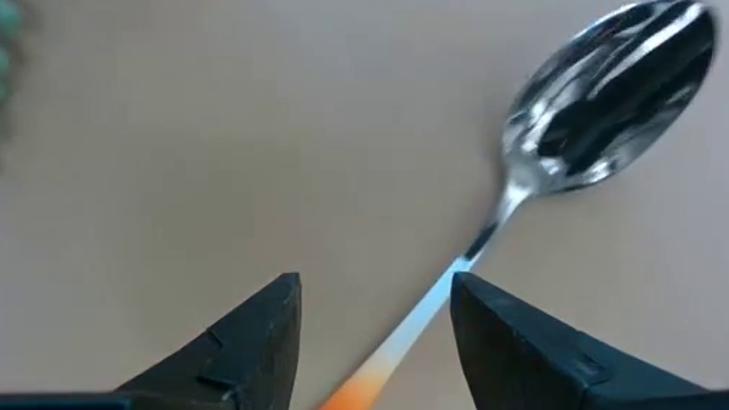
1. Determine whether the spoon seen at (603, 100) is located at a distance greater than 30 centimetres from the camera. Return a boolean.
False
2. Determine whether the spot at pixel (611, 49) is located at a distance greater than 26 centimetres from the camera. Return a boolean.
False
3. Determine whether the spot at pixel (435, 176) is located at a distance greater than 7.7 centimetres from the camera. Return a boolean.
True
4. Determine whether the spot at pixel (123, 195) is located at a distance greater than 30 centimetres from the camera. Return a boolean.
False
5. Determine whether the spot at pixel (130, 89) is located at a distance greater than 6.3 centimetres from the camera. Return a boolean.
True
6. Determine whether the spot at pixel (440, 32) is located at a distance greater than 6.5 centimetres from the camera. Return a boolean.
True
